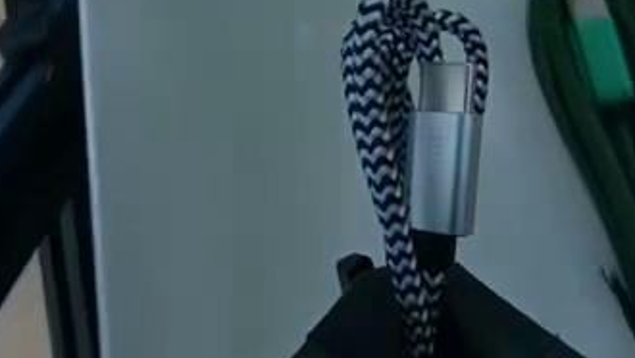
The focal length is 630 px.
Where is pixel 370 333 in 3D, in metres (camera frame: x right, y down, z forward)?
(0.007, 0.019, 0.076)

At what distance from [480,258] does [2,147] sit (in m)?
0.12

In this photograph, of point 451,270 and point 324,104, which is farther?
point 324,104

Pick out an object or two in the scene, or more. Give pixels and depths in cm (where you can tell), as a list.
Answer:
- white tray (222,124)
- silver plug (445,176): 8.7 cm
- grey black-and-white braided USB-C cable (410,124)

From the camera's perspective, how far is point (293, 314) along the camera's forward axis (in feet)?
0.64

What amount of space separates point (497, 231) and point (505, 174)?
0.02m

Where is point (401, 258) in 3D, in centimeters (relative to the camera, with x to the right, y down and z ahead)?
(1.2, 1.1, 8.8)

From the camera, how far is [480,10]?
160 mm

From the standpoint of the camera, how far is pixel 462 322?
8.0 centimetres

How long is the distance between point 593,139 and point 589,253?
0.097 feet

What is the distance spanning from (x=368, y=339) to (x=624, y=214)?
9.7 centimetres

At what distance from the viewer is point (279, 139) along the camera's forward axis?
0.19m

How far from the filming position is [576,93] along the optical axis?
146mm

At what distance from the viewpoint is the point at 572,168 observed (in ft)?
0.50

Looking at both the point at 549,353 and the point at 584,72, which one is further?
the point at 584,72

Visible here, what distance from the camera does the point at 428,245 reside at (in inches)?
3.45

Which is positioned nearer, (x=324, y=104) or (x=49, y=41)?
(x=49, y=41)

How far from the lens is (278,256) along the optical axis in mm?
193
